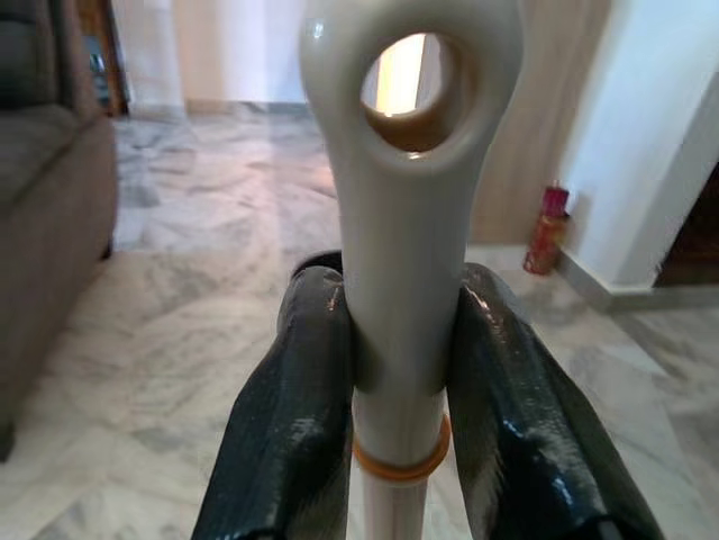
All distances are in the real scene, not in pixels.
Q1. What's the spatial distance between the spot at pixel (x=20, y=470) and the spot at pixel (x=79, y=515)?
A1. 15.8 centimeters

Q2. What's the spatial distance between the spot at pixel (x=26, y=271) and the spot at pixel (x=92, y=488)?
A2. 42.8 centimeters

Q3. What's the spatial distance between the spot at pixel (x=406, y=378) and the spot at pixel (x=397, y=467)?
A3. 3.2 centimeters

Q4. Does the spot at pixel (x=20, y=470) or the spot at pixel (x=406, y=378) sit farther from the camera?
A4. The spot at pixel (x=20, y=470)

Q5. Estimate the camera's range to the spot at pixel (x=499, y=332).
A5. 8.0 centimeters

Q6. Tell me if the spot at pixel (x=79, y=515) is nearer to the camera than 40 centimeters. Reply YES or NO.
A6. NO

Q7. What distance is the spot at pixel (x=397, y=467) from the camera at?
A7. 10.4 centimeters

